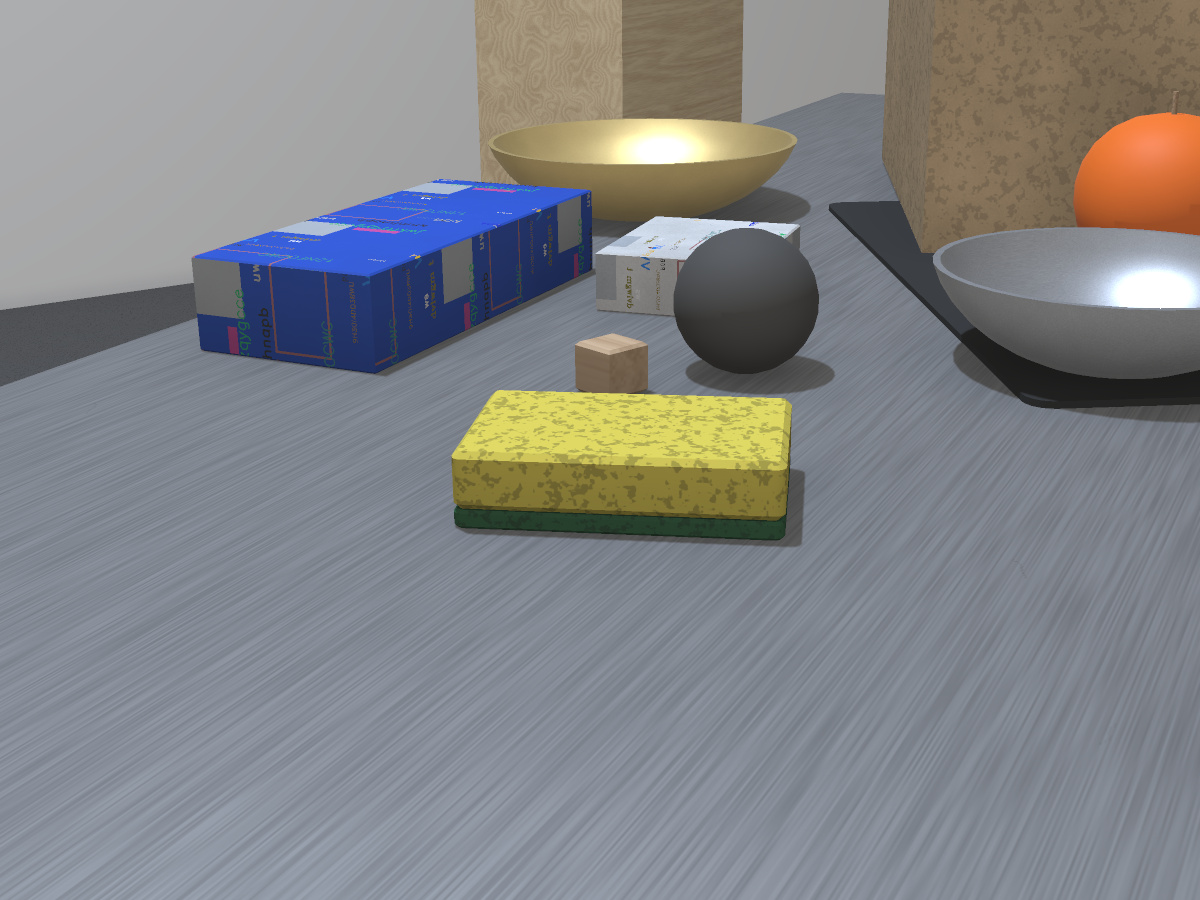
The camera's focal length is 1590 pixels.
[request] Estimate how far from the lens the spot at [593, 453] is. (Unit: cm) Return JSON.
[reply] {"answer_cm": 47.1}
[request] What's the 3D distance the sponge at pixel [626, 465] to the bowl at pixel [1082, 279], in cm? Return JSON.
[reply] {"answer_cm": 30.4}
[request] How far away does the ball at pixel [746, 300] sit from the point where this was shot, in cm? Return JSON.
[reply] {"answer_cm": 59.6}
